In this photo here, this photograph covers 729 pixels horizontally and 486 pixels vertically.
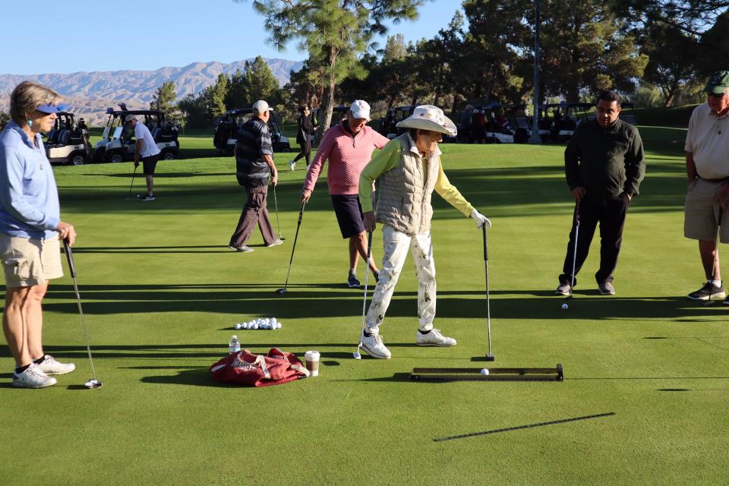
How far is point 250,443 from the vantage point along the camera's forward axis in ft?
14.5

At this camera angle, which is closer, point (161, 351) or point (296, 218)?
point (161, 351)

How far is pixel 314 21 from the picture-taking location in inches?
1348

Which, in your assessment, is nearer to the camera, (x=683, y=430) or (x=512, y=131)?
(x=683, y=430)

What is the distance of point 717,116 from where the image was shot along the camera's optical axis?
7.65 meters

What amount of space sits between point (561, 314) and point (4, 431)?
495 centimetres

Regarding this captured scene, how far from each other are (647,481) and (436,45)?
68.4 metres

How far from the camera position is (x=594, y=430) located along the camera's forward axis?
4.54 m

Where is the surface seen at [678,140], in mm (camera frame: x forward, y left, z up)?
(39656, -15991, 5240)

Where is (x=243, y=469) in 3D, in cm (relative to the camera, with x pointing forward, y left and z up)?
(407, 63, -119)

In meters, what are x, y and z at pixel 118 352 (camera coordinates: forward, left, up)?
(6.32, 1.99, -0.89)

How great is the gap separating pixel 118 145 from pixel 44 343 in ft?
92.4

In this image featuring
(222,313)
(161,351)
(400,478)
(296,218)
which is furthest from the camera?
(296,218)

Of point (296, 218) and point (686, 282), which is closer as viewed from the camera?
point (686, 282)

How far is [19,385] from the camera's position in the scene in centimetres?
545

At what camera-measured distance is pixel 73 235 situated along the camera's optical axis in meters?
5.36

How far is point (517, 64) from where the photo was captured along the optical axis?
64375mm

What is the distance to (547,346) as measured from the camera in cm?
637

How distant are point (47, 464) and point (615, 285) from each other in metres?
6.44

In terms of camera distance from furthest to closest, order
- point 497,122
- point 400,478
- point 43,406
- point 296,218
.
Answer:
point 497,122 → point 296,218 → point 43,406 → point 400,478

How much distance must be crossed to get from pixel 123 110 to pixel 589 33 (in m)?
41.4

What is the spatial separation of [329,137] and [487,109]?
33.4 m

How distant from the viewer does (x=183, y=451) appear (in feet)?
14.1
